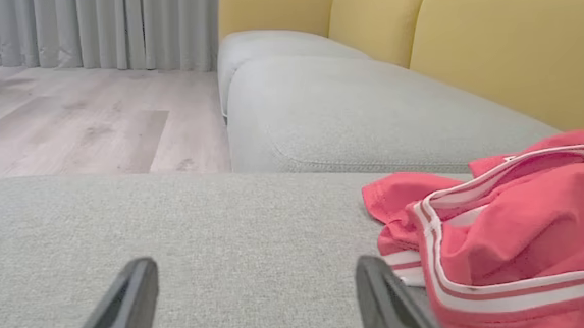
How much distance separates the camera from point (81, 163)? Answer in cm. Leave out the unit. 166.3
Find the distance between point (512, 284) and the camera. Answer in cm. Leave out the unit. 25.2
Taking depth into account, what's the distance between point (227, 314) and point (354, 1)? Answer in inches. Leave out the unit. 94.9
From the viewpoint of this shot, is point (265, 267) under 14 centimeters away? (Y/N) N
